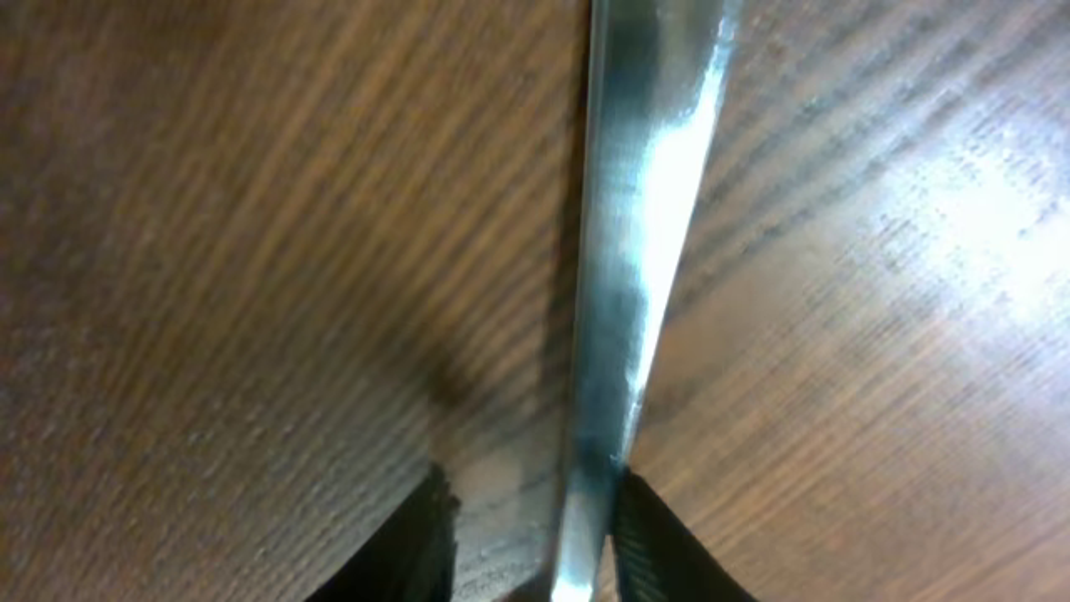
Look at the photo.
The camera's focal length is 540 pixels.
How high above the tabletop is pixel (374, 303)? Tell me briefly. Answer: It's 0.00 metres up.
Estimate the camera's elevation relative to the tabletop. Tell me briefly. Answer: It's 0.08 metres up.
